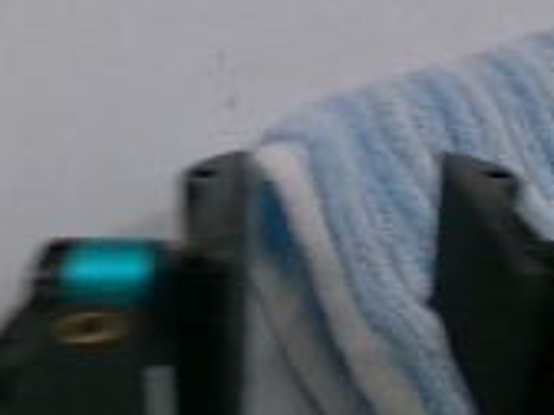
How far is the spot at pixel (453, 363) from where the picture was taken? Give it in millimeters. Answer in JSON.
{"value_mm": 93}
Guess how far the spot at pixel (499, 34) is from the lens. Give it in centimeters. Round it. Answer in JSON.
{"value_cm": 18}
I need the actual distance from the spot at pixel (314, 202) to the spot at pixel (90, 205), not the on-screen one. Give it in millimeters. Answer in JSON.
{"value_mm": 40}
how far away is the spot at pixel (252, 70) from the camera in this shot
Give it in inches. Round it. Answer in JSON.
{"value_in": 6}
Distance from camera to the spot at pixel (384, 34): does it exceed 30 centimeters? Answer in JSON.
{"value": false}
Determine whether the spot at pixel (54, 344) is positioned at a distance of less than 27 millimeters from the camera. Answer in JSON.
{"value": false}
